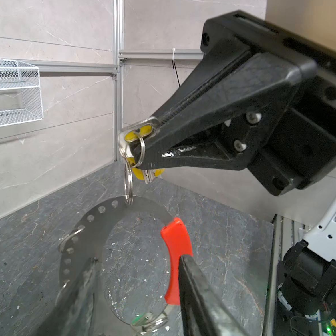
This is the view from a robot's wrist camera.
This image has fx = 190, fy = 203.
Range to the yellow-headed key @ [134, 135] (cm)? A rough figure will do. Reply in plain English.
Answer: It's 10 centimetres away.
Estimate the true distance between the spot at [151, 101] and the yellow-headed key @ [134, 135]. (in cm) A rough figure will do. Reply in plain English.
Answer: About 79 centimetres.
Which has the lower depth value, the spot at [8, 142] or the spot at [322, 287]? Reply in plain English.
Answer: Going with the spot at [322, 287].
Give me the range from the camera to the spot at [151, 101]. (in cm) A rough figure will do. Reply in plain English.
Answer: Close to 83 centimetres.
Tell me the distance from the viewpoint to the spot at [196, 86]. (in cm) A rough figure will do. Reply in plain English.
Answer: Its depth is about 10 centimetres.
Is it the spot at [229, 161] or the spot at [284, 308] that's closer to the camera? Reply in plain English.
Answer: The spot at [229, 161] is closest.
